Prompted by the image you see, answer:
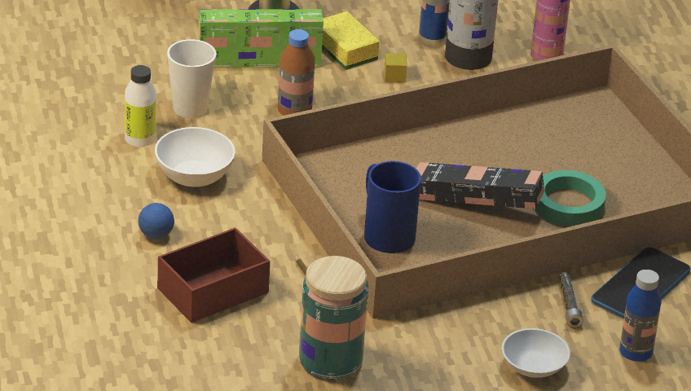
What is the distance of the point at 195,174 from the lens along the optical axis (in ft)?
13.13

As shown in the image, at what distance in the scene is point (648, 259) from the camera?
156.05 inches

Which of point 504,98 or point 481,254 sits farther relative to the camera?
point 504,98

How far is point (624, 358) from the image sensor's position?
3795mm

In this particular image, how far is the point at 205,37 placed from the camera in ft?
14.02

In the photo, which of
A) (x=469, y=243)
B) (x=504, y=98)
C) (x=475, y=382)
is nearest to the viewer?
(x=475, y=382)

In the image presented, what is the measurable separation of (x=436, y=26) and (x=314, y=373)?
84.4 centimetres

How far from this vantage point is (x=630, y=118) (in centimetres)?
425.5

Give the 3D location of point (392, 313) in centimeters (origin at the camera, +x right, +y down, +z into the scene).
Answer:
(6.6, 16.6, 384.4)

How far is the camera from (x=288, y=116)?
4083mm

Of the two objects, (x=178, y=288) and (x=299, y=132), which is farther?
(x=299, y=132)

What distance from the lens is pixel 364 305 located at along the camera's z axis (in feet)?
12.05

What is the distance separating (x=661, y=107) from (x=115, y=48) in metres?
0.87

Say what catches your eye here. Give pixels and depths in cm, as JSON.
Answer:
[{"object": "ball", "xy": [156, 221], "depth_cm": 391.6}, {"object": "box", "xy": [257, 34], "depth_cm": 427.7}]

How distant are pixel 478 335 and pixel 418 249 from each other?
20.1 centimetres

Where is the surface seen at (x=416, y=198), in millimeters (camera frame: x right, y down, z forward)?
(102, 4, 3914)

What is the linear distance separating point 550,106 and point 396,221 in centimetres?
46.7

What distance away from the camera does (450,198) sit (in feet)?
13.22
